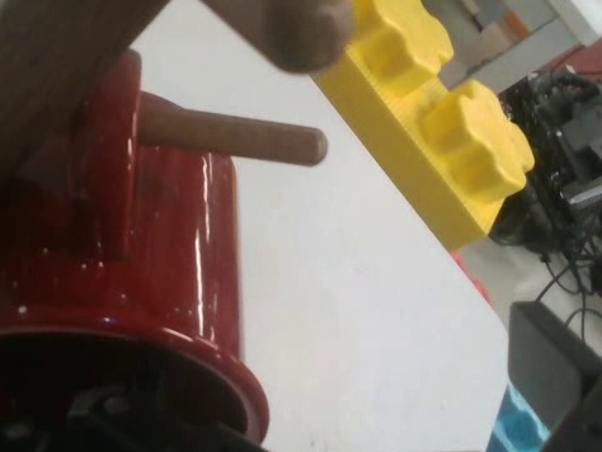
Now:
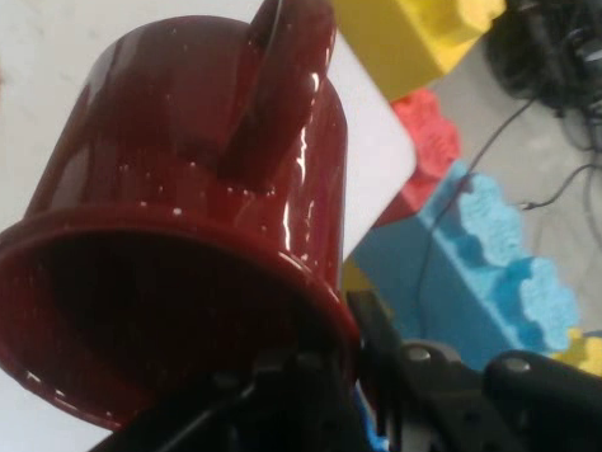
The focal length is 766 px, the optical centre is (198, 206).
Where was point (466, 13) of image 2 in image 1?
[503, 168]
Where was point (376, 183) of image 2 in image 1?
[483, 383]
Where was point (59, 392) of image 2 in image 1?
out of view
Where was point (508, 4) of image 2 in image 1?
hidden
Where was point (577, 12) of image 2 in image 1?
[554, 155]
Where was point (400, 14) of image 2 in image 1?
[431, 172]
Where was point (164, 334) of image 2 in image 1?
out of view
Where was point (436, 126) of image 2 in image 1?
hidden
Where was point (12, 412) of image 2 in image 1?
out of view
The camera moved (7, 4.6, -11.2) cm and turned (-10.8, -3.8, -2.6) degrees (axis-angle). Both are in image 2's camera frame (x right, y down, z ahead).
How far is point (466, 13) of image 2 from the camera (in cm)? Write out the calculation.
Same point in image 1: (503, 168)
Lens distortion: small
Without the rotation = (503, 168) rotated by (10.8, 3.8, 2.6) degrees = (578, 33)
Parallax in x = 578 - 466 = 112 px
Pixels from centre = 578 - 198 = 380 px
Depth = (focal length * move right - pixels from centre * move ahead) / parallax = (766 * 7 - 380 * (-11.2)) / 112 = (5362 - (-4256)) / 112 = 9618 / 112 = 85.9 cm
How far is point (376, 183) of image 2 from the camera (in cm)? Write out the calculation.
Same point in image 1: (483, 383)
Lens distortion: small
Without the rotation = (483, 383) rotated by (10.8, 3.8, 2.6) degrees = (529, 252)
Parallax in x = 529 - 376 = 153 px
Pixels from centre = 529 - 198 = 331 px
Depth = (focal length * move right - pixels from centre * move ahead) / parallax = (766 * 7 - 331 * (-11.2)) / 153 = (5362 - (-3707.2)) / 153 = 9069.2 / 153 = 59.3 cm
